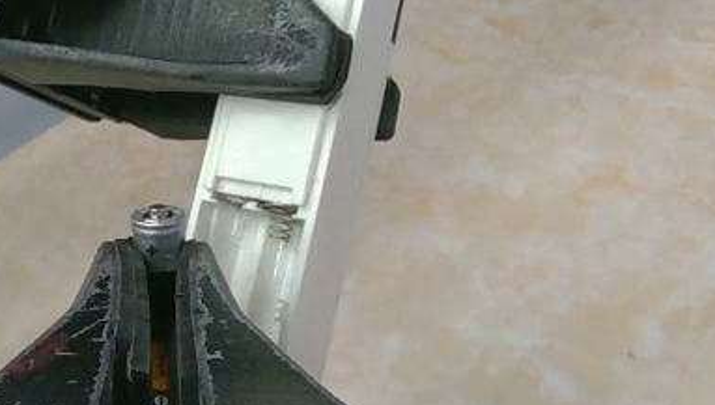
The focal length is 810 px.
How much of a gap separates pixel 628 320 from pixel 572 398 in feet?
0.194

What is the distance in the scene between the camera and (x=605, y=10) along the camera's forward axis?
2.190ft

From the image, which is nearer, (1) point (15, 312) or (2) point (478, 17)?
(1) point (15, 312)

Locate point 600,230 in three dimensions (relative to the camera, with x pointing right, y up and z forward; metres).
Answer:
(0.142, -0.016, 0.530)

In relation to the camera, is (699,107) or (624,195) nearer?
(624,195)

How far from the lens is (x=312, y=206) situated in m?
0.156

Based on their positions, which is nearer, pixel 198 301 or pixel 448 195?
pixel 198 301

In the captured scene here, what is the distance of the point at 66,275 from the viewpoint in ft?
1.845

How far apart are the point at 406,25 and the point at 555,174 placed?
20.3cm

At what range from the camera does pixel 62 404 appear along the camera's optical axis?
75 millimetres

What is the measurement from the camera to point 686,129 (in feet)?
1.882

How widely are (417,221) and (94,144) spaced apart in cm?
28.3

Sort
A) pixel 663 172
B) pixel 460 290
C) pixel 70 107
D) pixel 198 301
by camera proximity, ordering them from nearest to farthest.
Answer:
pixel 198 301 < pixel 70 107 < pixel 460 290 < pixel 663 172

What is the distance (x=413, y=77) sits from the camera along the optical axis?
64.9cm

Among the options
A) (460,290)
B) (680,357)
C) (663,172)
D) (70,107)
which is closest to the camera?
(70,107)

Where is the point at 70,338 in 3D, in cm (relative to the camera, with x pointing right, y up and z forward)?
(-3.5, -1.7, 9.4)

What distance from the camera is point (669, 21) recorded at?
0.647m

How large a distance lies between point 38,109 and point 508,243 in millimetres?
449

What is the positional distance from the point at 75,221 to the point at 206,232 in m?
0.472

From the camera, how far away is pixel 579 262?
51.5 cm

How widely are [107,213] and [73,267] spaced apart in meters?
0.053

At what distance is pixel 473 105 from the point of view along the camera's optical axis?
0.617 m

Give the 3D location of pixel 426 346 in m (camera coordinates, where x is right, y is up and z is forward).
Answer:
(0.037, -0.082, 0.490)
